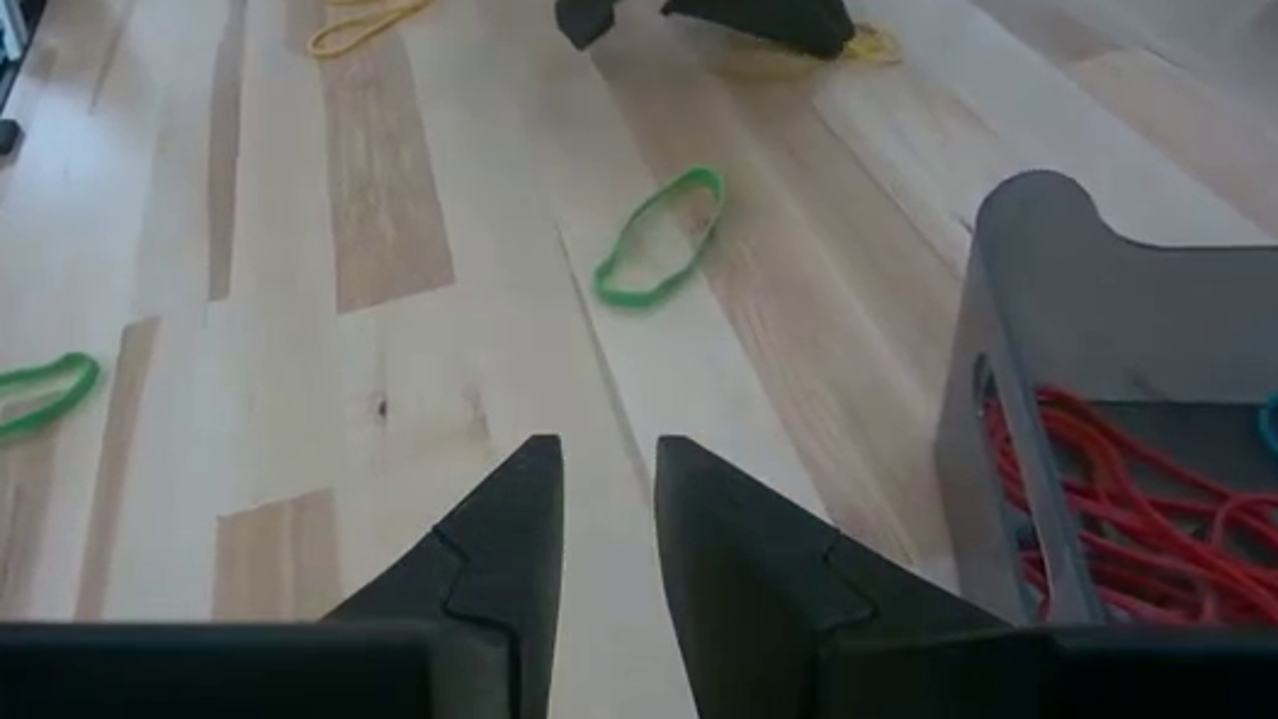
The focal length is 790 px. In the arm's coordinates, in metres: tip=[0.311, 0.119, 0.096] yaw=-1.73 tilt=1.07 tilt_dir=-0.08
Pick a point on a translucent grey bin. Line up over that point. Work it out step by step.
Translucent grey bin: at (1160, 331)
Where the gripper would land: (647, 708)
Gap right in the picture ≈ 0.144 m
Gap up in the picture ≈ 0.078 m
Picture right, in the arm's axes = (cos(yaw), sin(yaw)) = (cos(-1.73), sin(-1.73)) = (-0.159, -0.987)
Picture up, in the arm's axes = (-sin(yaw), cos(yaw)) = (0.987, -0.159)
Move = gap right × picture right + gap up × picture up = 0.144 × (-0.159, -0.987) + 0.078 × (0.987, -0.159) = (0.054, -0.155) m
Target = tip + move = (0.311, 0.119) + (0.054, -0.155) = (0.365, -0.036) m
Length of the move = √(0.054² + (-0.155)²) = 0.164 m
Lined up before the move (within 0.02 m)? 0.164 ≥ 0.02, so no
